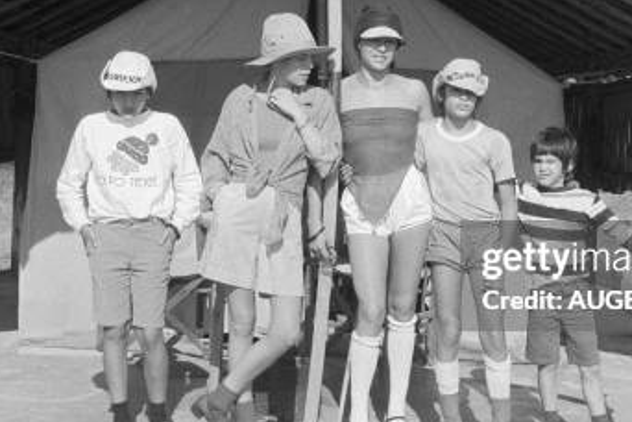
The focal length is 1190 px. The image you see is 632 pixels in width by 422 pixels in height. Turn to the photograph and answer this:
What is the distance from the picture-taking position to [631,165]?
29.8 feet

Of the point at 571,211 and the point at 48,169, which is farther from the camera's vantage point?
the point at 48,169

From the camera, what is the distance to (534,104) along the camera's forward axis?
23.6 feet

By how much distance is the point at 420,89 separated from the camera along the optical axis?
521cm

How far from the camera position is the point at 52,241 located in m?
7.45

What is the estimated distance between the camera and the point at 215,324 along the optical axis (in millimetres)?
5688

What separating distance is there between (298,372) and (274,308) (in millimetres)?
1433

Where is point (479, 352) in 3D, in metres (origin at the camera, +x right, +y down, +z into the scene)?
(1.03, 0.89, 7.48)

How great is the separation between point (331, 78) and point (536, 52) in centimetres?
523

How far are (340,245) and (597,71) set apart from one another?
140 inches

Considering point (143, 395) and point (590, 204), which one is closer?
point (590, 204)

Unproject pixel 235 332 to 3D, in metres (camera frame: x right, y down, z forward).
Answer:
(-0.34, 0.52, 5.15)

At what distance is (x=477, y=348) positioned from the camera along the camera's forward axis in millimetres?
7507

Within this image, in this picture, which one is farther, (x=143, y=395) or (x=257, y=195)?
(x=143, y=395)

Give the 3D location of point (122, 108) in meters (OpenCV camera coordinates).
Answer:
(-0.85, -0.45, 5.23)

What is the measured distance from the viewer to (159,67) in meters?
8.21

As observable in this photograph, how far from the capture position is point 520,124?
7.20m

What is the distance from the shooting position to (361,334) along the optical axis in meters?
5.15

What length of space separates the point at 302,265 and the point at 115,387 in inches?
37.9

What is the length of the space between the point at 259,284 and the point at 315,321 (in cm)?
47

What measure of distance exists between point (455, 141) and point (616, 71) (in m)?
4.30
